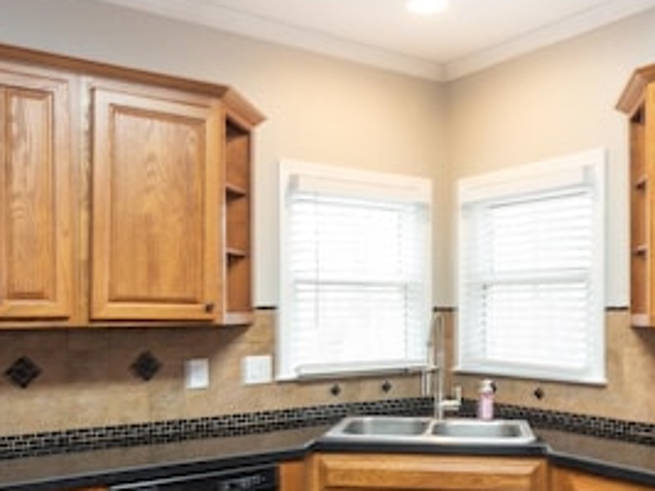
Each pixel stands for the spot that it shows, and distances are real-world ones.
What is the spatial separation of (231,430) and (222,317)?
0.59 m

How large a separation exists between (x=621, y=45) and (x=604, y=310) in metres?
1.11

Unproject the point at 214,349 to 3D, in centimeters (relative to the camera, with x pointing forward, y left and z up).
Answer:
(347, 48, -46)

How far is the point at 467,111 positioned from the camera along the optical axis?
4.11 meters

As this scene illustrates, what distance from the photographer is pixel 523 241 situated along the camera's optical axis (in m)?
3.74

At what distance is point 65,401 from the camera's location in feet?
10.2

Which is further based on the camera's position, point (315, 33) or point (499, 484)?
point (315, 33)

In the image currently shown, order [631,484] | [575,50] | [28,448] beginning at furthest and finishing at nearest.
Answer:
[575,50] → [28,448] → [631,484]

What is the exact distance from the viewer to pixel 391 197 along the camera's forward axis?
397 centimetres

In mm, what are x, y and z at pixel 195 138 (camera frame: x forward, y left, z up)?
(3164, 498, 396)

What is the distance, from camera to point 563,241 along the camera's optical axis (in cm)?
355

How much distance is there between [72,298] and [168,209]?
0.48m

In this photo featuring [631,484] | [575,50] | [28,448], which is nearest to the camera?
[631,484]

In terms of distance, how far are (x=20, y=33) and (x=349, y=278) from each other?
169 centimetres

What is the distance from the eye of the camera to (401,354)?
12.9 ft

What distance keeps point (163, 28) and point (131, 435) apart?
5.49 feet

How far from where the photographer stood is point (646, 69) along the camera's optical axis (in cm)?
291

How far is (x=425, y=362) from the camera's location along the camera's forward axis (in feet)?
13.1

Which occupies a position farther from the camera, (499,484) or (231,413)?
(231,413)

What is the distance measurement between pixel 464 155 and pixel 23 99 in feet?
6.99

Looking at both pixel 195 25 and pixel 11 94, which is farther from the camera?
pixel 195 25

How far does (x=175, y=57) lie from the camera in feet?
11.5

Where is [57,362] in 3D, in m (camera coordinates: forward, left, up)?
(3.12, 1.03, -0.46)
